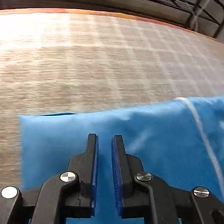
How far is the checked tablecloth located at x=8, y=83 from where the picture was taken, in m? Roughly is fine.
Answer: 0.20 m
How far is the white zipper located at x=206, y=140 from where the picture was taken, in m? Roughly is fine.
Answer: 0.19 m
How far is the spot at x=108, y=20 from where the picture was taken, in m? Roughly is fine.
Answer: 0.35 m
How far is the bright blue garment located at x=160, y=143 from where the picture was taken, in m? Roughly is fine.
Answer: 0.17 m
